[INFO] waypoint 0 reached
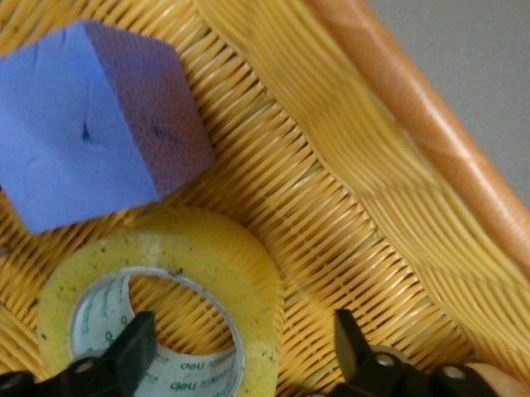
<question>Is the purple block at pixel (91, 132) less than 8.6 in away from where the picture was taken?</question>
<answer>yes</answer>
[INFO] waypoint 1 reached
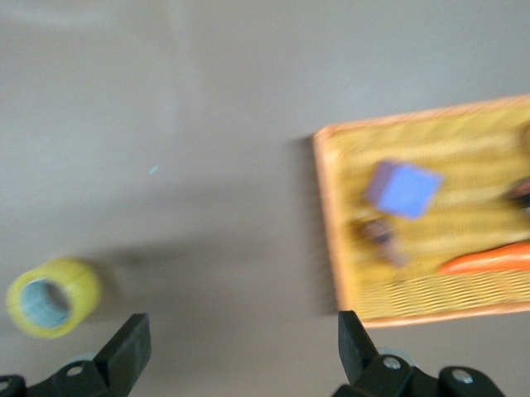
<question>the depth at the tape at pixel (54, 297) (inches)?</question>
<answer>20.4 in</answer>
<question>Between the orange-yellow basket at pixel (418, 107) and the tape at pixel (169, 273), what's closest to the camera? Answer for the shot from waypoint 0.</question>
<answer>the orange-yellow basket</answer>
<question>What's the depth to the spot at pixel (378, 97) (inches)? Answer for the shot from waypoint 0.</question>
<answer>3.6 in</answer>
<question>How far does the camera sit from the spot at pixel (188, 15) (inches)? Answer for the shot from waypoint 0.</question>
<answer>5.8 in</answer>
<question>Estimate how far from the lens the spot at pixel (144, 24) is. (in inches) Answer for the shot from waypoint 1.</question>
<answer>17.9 in</answer>
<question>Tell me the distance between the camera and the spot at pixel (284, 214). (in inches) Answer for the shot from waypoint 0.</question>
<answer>6.4 in</answer>
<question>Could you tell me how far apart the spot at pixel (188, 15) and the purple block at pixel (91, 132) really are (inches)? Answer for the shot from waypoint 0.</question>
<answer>3.1 in</answer>
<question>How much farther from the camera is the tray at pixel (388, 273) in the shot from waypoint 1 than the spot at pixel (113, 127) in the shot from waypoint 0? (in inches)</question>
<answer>15.4 in</answer>
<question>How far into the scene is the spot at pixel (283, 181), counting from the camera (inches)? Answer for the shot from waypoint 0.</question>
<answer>6.3 in</answer>
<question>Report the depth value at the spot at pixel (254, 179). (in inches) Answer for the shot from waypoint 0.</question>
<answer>6.4 in</answer>
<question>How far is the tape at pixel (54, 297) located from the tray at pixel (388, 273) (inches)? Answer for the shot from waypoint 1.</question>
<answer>21.2 in</answer>
